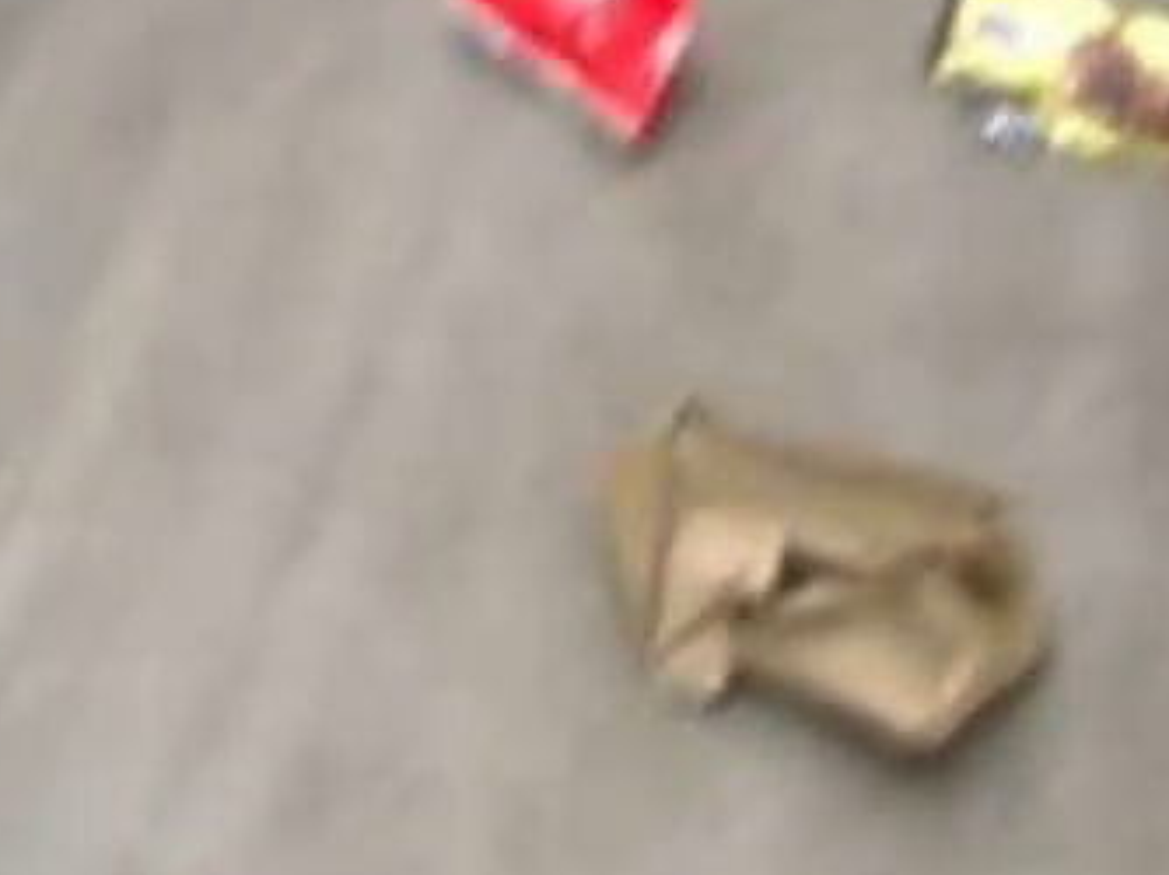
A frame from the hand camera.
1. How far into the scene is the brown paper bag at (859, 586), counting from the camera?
about 63.0 cm
